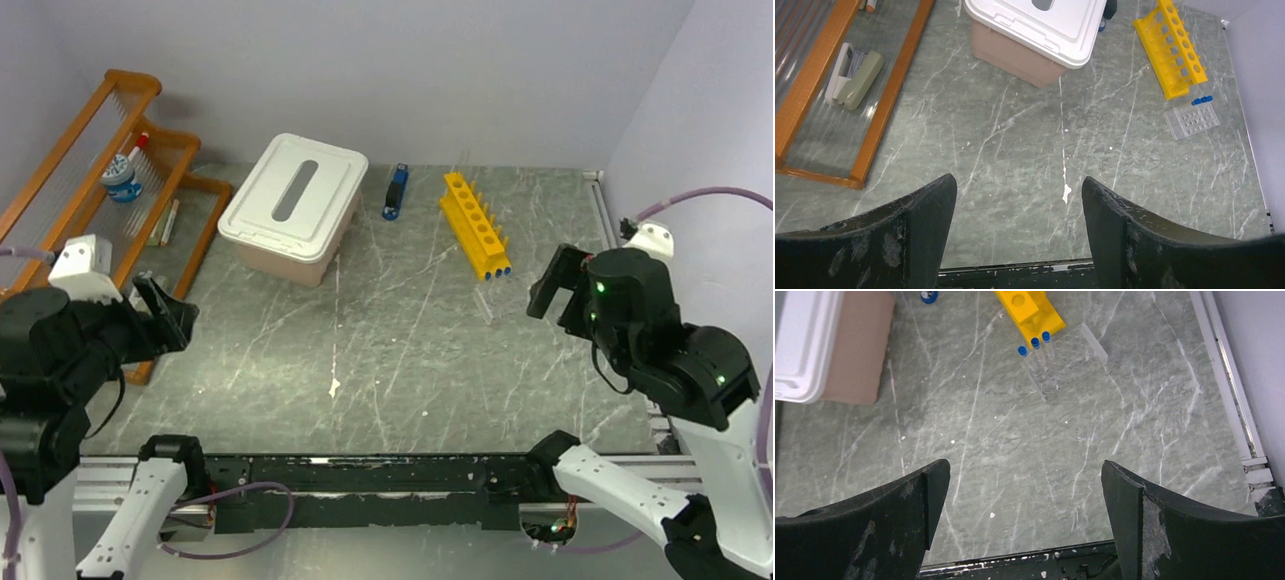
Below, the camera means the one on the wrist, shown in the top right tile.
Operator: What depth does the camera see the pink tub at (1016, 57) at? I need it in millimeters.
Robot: It's 457 mm away.
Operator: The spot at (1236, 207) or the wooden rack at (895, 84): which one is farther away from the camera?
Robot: The spot at (1236, 207), by depth.
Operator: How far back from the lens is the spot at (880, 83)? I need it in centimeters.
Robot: About 44.4 cm from the camera.
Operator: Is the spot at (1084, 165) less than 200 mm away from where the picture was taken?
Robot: No
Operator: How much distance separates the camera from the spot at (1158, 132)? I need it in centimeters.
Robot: Estimated at 63.4 cm.
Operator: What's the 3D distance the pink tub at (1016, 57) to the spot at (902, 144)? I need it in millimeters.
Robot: approx 246 mm
